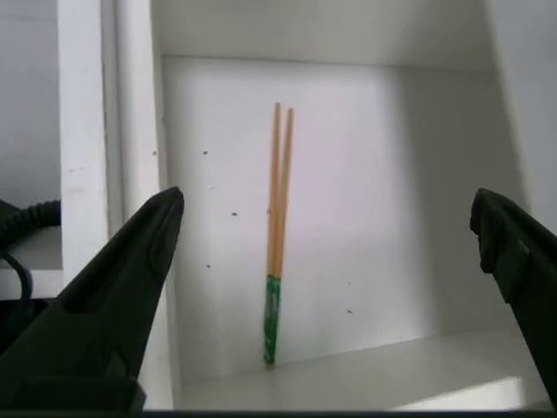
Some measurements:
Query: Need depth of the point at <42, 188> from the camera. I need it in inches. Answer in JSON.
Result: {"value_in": 25.4}
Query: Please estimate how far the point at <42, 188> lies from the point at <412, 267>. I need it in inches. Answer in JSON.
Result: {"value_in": 23.5}
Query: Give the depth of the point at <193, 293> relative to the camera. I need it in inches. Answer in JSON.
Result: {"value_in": 12.8}
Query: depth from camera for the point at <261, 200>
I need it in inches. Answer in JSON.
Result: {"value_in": 13.6}
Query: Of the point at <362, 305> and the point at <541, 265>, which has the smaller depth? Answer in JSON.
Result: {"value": "point at <541, 265>"}
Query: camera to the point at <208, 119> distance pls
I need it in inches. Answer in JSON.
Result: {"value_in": 13.8}
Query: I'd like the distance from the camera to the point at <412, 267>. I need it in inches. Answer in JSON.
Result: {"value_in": 14.2}
